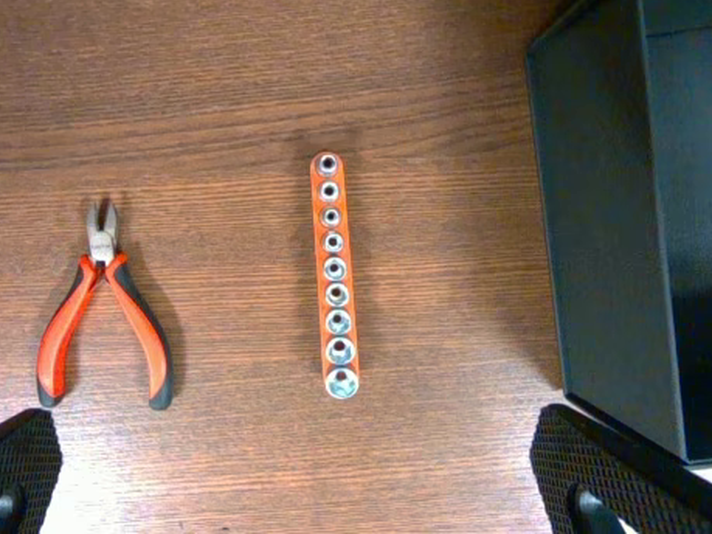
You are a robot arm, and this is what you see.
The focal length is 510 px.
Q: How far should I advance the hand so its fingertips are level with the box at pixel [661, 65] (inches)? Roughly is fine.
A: approximately 8 in
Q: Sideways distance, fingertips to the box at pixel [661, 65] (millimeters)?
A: right 182 mm
